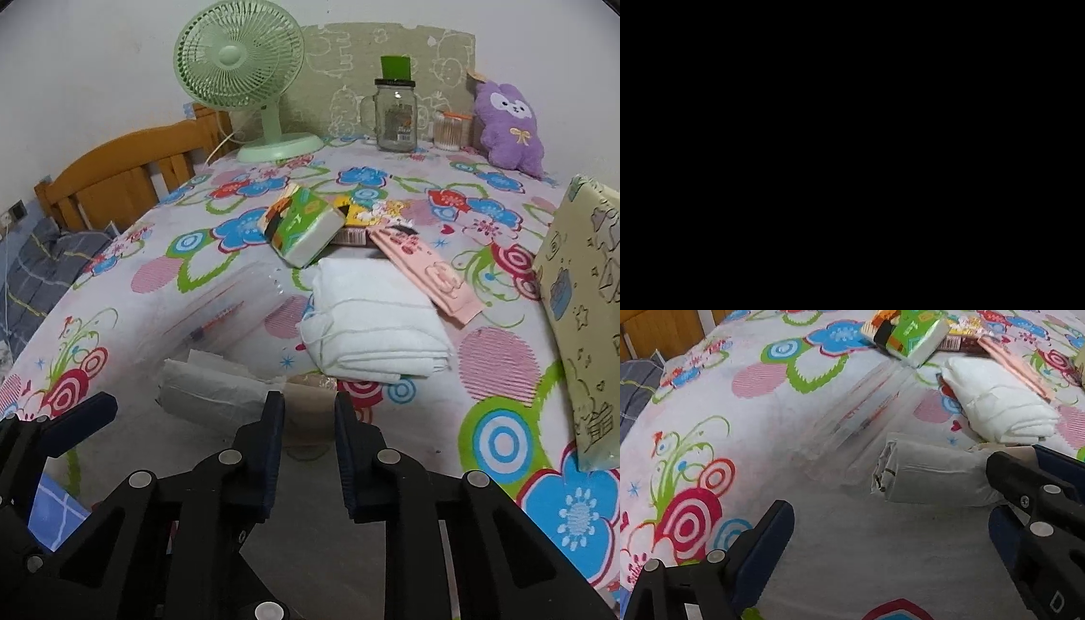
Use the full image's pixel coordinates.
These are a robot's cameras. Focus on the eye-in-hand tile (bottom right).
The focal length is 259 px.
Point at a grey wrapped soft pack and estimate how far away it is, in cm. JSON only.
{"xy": [929, 474], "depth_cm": 10.9}
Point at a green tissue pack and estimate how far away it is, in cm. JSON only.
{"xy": [908, 332], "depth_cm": 21.2}
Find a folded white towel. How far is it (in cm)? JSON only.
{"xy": [1000, 400], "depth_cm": 15.3}
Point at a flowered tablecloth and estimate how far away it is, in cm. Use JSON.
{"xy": [845, 550], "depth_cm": 11.4}
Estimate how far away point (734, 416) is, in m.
0.175
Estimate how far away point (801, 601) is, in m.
0.094
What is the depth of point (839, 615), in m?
0.091
